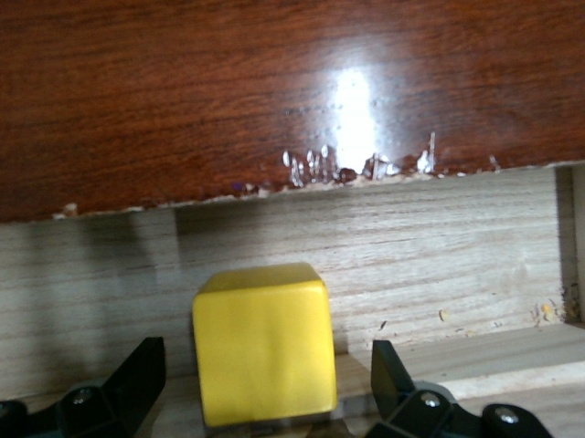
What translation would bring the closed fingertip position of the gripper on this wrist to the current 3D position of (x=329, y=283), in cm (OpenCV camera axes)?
(2.9, -2.7, 1.8)

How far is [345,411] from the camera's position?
14.7cm

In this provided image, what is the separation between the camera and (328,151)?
9.5cm

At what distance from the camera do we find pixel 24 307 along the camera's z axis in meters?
0.17

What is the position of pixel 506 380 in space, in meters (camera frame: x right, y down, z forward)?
(0.092, 0.070, 0.152)

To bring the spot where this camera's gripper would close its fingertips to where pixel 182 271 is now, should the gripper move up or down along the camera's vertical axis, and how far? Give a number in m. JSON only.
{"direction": "up", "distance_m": 0.034}

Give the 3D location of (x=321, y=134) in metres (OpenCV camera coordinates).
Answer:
(0.007, -0.023, 0.095)

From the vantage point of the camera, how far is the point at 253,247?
0.18m

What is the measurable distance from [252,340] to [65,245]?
0.11 m

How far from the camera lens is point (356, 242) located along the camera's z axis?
0.18 meters

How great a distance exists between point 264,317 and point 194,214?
7.1 cm

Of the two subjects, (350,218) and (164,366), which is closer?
(164,366)

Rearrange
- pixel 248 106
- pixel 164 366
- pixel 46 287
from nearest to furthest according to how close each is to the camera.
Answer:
pixel 248 106, pixel 164 366, pixel 46 287

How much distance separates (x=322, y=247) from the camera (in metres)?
0.18

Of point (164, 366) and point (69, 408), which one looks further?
point (164, 366)

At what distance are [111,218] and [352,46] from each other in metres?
0.14

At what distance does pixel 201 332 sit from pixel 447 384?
0.354ft

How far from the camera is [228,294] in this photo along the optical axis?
0.13m

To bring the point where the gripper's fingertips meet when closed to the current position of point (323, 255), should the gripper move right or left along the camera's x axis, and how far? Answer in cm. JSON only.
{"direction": "right", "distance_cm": 2.5}

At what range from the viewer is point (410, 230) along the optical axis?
0.608 feet

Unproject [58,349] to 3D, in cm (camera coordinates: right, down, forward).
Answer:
(-11.7, 6.4, 17.3)

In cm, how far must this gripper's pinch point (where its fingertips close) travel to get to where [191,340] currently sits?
4.4

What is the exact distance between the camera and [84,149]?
3.53 inches

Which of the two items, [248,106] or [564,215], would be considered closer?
[248,106]

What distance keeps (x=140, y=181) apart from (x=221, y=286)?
0.06 metres

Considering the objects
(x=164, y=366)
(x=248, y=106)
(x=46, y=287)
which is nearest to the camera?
(x=248, y=106)

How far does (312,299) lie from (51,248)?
0.433 feet
